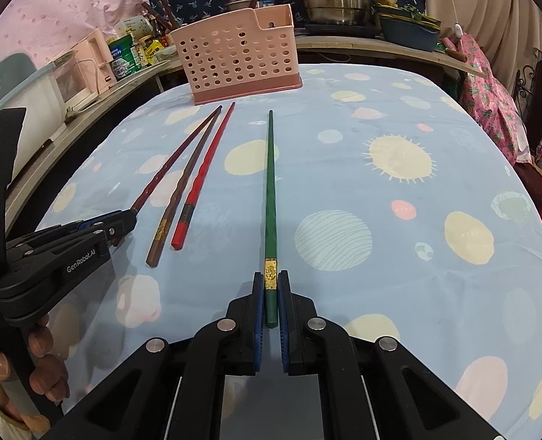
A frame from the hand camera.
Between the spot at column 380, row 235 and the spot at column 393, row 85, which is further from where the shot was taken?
the spot at column 393, row 85
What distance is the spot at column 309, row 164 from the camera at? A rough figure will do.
approx. 188 mm
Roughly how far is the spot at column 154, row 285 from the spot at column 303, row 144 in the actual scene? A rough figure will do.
approx. 175 mm
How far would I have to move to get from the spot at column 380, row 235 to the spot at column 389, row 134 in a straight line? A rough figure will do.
approx. 127 mm
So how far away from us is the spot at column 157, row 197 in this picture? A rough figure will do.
approx. 198 mm
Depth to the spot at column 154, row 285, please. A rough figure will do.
approx. 139 mm
